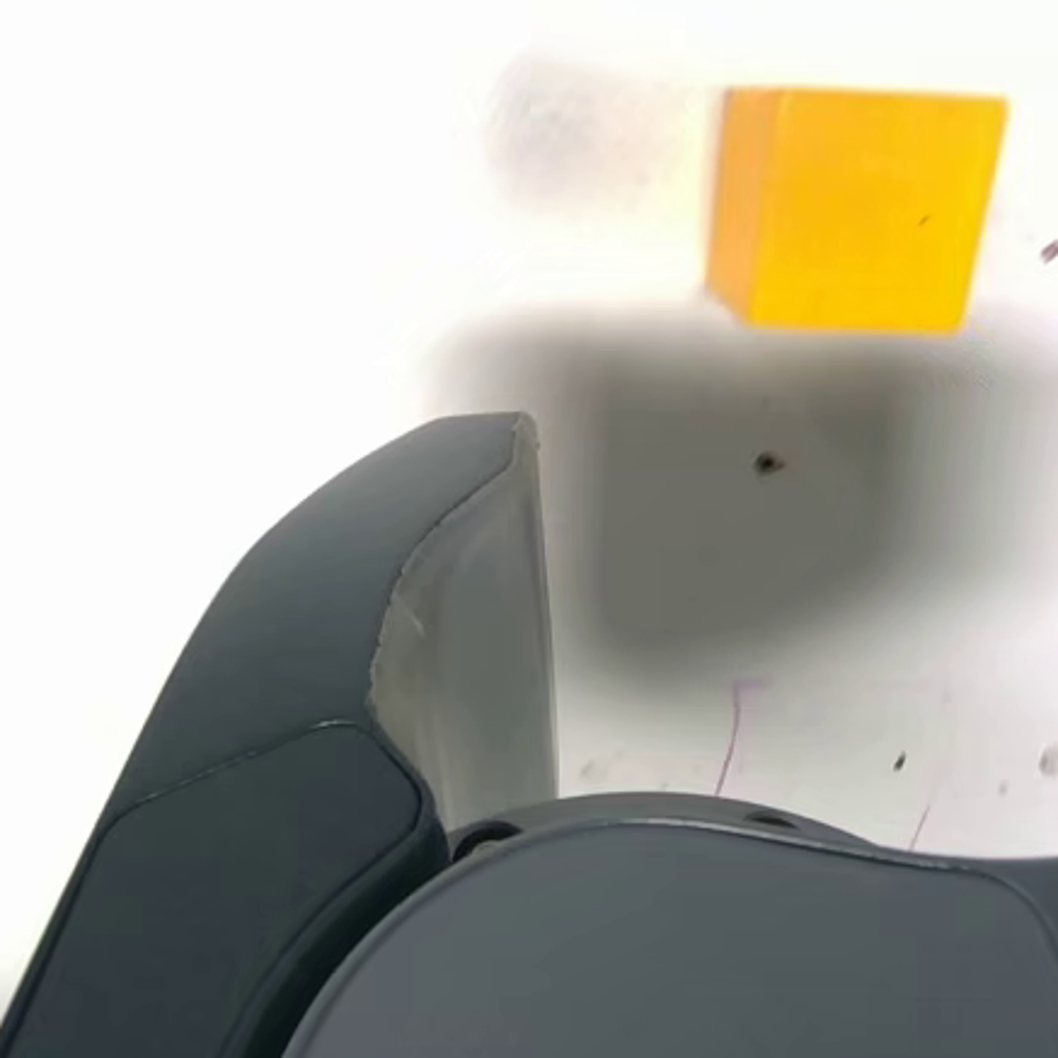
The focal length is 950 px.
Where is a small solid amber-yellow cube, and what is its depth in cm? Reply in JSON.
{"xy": [851, 194], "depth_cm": 16.2}
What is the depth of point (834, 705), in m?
0.26
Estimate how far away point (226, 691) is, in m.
0.08
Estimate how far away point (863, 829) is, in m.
0.27
